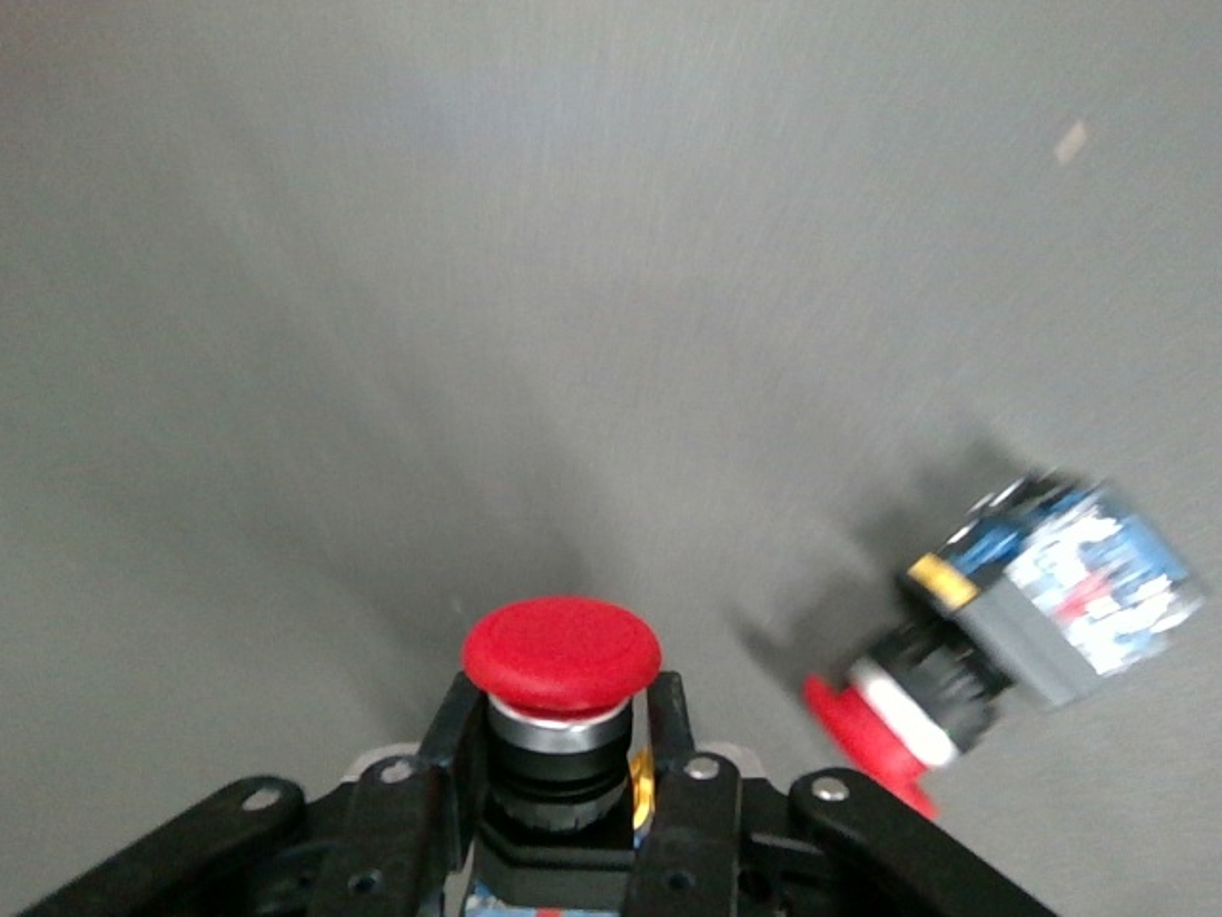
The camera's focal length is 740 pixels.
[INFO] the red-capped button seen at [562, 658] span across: 3.7 cm.
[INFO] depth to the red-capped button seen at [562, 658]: 13.7 cm.
